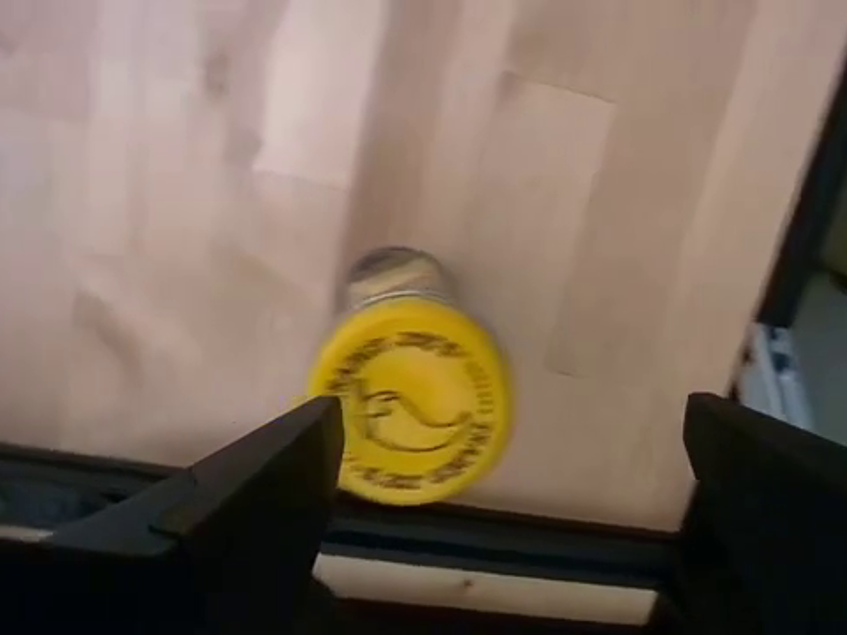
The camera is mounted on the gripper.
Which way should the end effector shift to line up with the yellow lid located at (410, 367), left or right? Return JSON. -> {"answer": "left"}
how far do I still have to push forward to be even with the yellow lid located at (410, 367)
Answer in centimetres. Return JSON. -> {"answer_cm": 1.9}
